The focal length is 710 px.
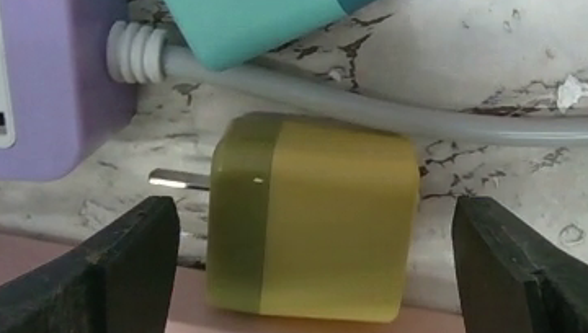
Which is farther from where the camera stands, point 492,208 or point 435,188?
point 435,188

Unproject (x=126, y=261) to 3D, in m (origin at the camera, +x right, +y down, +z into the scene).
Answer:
(-0.026, 0.015, 0.115)

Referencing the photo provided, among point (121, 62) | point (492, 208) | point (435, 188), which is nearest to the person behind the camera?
point (492, 208)

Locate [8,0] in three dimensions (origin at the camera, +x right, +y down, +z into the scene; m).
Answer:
(-0.055, -0.032, 0.139)

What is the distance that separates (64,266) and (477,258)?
0.223ft

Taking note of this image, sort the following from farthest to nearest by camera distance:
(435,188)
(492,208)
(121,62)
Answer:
(435,188), (121,62), (492,208)

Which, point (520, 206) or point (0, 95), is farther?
point (520, 206)

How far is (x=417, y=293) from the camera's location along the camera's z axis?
18.8cm

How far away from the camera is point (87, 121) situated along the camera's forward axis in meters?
0.15

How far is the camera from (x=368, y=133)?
163 millimetres

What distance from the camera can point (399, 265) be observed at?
15.6cm

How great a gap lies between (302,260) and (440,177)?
0.04 meters

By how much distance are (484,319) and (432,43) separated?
7.0 centimetres

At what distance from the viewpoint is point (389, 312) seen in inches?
6.38

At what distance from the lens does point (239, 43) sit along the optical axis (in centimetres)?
14.2

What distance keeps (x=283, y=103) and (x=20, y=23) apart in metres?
0.06

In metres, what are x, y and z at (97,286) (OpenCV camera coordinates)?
(-0.027, 0.017, 0.102)

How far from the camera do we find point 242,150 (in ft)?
0.50

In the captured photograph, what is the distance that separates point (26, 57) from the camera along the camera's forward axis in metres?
0.14

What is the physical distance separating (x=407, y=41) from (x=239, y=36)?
0.04 m

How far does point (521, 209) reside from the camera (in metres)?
0.18

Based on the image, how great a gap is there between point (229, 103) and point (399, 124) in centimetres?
4.2
